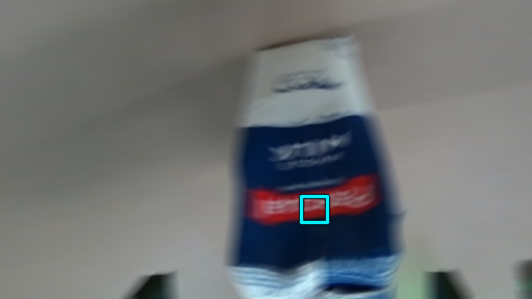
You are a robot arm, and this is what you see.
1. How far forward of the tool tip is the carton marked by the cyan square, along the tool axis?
0.024 metres
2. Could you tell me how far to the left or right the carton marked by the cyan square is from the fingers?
right 0.004 metres
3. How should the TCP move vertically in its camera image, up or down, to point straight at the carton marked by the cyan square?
up
